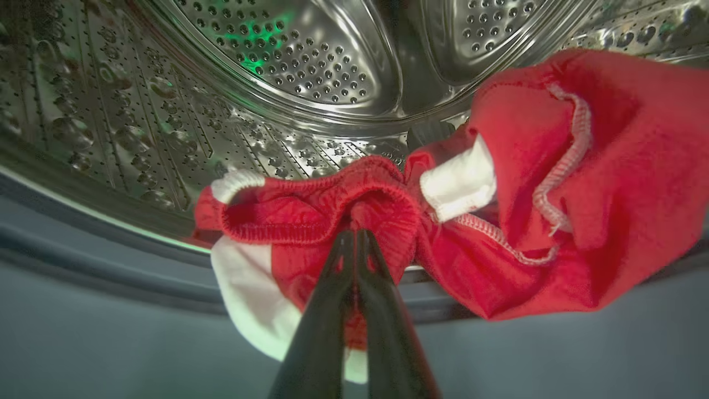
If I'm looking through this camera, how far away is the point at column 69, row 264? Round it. 12 cm
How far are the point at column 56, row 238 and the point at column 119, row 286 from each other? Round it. 3 cm
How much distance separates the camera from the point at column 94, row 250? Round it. 12 cm
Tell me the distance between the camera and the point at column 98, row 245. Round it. 12 cm
